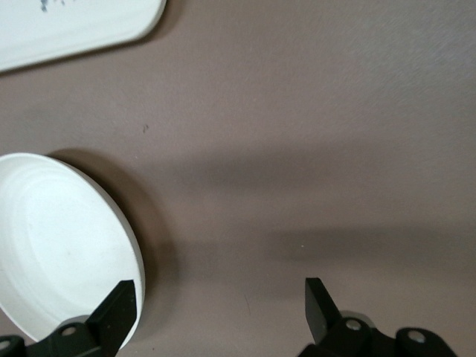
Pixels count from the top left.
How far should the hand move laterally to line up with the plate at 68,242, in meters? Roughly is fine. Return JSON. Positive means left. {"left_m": 0.15}
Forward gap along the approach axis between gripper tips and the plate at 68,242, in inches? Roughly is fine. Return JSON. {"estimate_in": 4}
